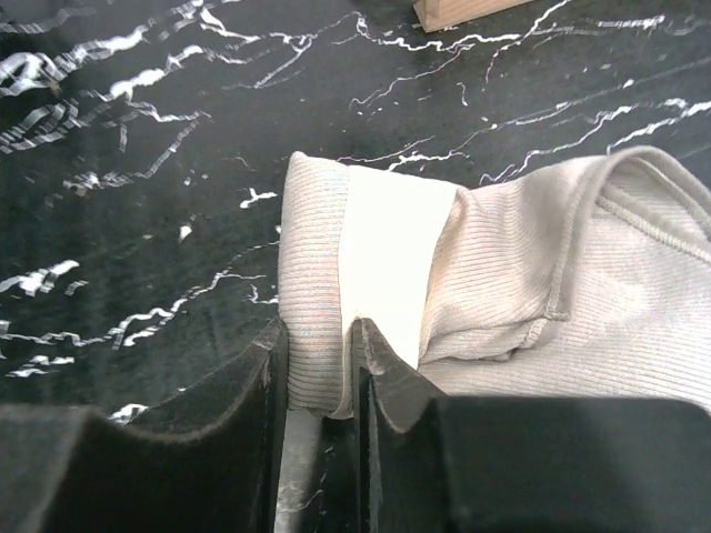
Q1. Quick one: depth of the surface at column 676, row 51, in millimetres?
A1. About 208 millimetres.

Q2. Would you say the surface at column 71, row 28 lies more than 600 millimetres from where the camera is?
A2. No.

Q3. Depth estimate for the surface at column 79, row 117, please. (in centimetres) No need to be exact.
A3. About 25 centimetres.

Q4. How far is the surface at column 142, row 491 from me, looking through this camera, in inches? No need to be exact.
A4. About 2 inches.

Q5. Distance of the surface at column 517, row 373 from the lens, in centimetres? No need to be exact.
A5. About 15 centimetres.

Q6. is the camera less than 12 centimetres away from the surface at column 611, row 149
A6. No.

